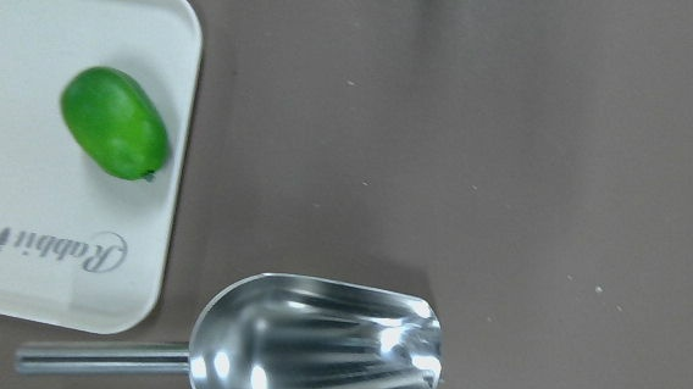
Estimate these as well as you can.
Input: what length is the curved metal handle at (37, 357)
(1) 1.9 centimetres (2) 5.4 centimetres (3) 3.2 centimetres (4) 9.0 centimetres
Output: (4) 9.0 centimetres
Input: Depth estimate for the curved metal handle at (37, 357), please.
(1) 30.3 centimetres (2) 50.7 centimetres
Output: (1) 30.3 centimetres
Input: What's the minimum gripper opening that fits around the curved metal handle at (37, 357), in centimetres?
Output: 1.7 centimetres
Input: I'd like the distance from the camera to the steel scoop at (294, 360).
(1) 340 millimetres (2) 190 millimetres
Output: (1) 340 millimetres
